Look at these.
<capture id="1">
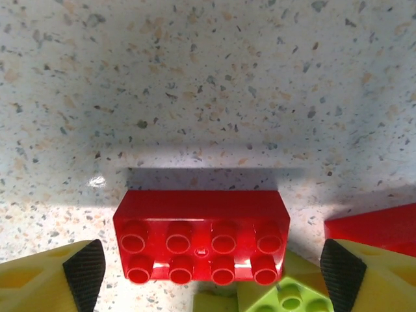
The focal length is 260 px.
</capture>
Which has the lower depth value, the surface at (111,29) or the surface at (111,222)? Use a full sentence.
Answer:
Of the surface at (111,222) and the surface at (111,29), the one nearer the lens is the surface at (111,29).
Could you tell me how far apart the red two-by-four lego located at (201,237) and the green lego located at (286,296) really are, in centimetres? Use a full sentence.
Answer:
Between the red two-by-four lego located at (201,237) and the green lego located at (286,296), the distance is 4.4 cm.
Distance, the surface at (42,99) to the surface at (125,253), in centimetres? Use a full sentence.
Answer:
The surface at (125,253) lies at a distance from the surface at (42,99) of about 6.5 cm.
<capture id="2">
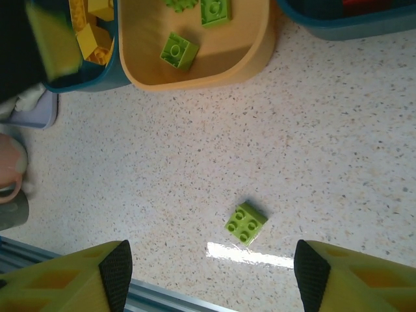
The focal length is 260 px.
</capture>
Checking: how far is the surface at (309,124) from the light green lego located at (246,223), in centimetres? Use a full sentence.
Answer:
The 3D distance between the surface at (309,124) and the light green lego located at (246,223) comes to 11.7 cm.
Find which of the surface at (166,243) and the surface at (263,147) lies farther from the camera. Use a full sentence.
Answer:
Of the surface at (166,243) and the surface at (263,147), the one farther from the camera is the surface at (166,243).
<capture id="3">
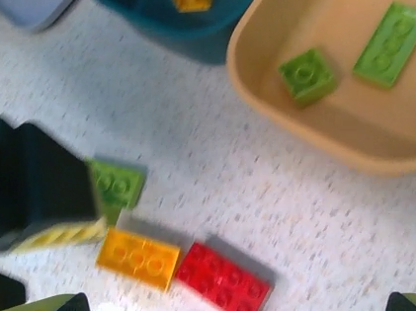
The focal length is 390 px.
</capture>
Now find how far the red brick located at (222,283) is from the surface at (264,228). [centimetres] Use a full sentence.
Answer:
Going straight from the surface at (264,228) to the red brick located at (222,283) covers 5.1 cm.
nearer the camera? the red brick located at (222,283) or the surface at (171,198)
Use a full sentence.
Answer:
Out of the red brick located at (222,283) and the surface at (171,198), closest to the camera is the red brick located at (222,283).
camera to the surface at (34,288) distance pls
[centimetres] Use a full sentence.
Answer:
The camera is separated from the surface at (34,288) by 33.4 cm.
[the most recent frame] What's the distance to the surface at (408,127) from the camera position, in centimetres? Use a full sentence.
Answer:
From the look of it, the surface at (408,127) is 26.8 cm from the camera.
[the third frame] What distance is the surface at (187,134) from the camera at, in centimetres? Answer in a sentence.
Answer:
The distance between the camera and the surface at (187,134) comes out to 33.1 cm.
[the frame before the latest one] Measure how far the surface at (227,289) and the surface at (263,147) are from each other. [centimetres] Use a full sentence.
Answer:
As the crow flies, the surface at (227,289) to the surface at (263,147) is 17.4 cm.
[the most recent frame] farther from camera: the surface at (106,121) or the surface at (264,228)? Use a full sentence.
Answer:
Of the surface at (106,121) and the surface at (264,228), the one with the larger depth is the surface at (106,121).
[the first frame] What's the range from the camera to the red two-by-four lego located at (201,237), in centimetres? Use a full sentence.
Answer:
The z-distance from the camera to the red two-by-four lego located at (201,237) is 9.4 cm.
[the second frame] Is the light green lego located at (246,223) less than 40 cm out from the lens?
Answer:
yes
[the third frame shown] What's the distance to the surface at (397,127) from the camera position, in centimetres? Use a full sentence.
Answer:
From the lens, the surface at (397,127) is about 27.2 cm away.
